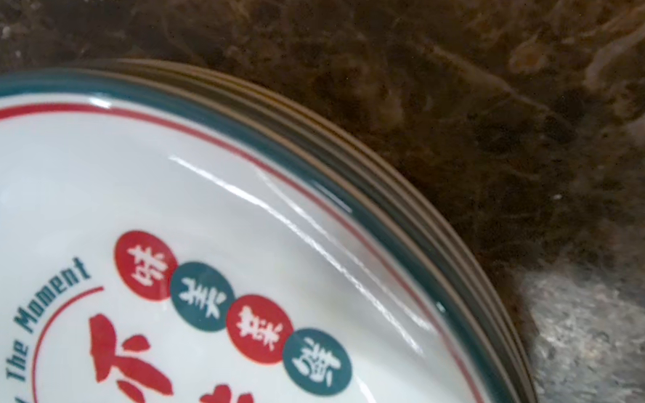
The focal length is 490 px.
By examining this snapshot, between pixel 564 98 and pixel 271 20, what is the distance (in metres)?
0.075

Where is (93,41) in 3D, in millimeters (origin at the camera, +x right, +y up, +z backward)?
(-63, 42, -148)

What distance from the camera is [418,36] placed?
116 millimetres

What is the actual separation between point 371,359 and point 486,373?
2.9 cm

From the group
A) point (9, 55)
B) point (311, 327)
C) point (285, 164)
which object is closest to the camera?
point (285, 164)

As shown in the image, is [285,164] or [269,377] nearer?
[285,164]

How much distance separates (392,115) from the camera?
0.404 feet

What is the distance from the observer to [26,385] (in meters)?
0.161

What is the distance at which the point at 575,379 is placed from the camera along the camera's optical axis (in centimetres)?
12.6

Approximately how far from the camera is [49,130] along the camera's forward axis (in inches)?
4.47

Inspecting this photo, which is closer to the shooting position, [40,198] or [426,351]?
[426,351]

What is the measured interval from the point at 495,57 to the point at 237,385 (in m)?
0.102

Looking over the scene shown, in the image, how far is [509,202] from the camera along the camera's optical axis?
4.69 inches

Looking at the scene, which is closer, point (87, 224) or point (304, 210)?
point (304, 210)

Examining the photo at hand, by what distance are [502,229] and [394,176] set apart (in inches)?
1.50

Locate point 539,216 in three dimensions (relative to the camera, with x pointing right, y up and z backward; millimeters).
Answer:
(55, -4, -117)

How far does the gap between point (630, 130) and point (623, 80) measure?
11 millimetres

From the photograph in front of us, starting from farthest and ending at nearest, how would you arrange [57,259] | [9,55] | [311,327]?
[9,55] → [57,259] → [311,327]

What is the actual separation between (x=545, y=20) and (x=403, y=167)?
0.047 m

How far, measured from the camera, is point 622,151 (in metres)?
0.106

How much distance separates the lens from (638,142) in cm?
10.4

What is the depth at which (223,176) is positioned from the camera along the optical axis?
0.104 m

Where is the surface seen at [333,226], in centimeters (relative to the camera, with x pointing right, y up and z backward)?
(0.3, -0.5, -9.8)
